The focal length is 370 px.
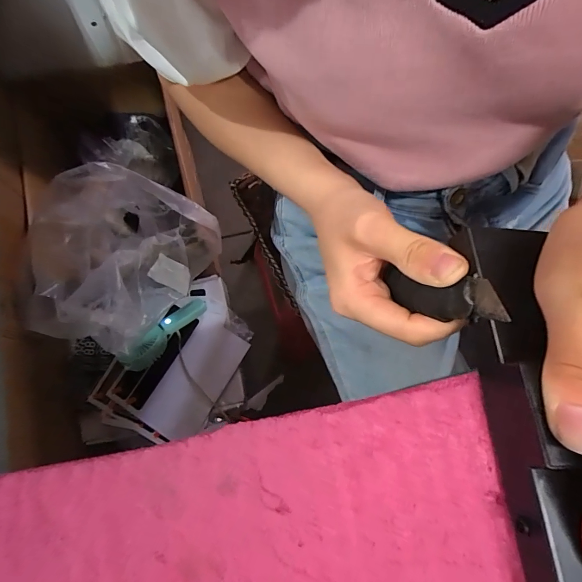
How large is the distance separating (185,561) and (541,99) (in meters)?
0.310

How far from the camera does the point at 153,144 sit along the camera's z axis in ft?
2.801

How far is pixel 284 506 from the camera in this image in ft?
0.513

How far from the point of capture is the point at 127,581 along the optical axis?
0.148 meters

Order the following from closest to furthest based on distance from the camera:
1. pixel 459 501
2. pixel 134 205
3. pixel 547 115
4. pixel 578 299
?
pixel 578 299 → pixel 459 501 → pixel 547 115 → pixel 134 205

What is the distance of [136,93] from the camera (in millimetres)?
841

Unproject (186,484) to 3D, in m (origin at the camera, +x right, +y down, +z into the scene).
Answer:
(-0.045, 0.082, 0.158)

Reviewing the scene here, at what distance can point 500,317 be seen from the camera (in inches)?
6.31

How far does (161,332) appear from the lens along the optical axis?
743 mm

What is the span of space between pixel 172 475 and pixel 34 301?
1.835 ft

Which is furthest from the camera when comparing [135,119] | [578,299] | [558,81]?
[135,119]

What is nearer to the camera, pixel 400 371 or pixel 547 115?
pixel 547 115

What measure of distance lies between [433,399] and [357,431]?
3.7cm

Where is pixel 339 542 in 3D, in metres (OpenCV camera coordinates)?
(0.019, 0.101, 0.154)

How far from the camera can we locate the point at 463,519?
0.522 feet

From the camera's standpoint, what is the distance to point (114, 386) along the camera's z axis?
0.771 m

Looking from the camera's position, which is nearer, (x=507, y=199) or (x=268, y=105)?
(x=268, y=105)

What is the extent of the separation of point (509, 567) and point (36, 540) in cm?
19.0

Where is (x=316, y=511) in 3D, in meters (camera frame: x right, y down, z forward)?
(0.010, 0.090, 0.157)

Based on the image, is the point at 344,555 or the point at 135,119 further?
the point at 135,119

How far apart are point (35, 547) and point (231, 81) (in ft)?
1.077

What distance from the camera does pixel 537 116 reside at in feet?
0.814

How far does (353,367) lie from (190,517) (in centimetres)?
25.5
